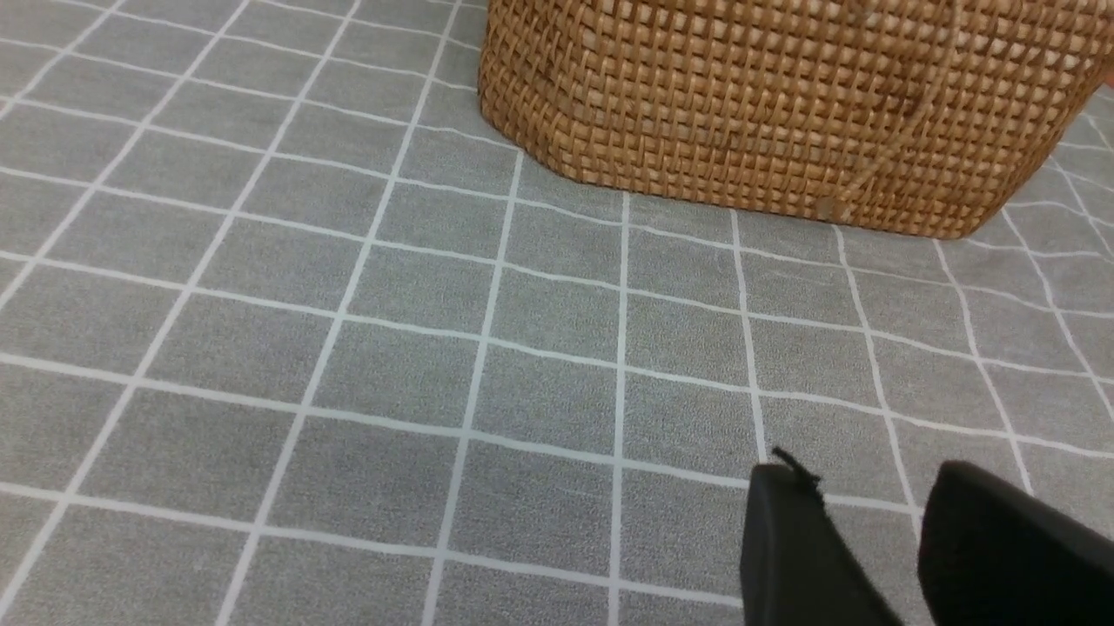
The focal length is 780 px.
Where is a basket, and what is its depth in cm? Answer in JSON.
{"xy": [782, 105], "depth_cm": 30.8}
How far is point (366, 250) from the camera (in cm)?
28.1
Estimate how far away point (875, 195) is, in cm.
33.8
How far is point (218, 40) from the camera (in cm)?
35.3
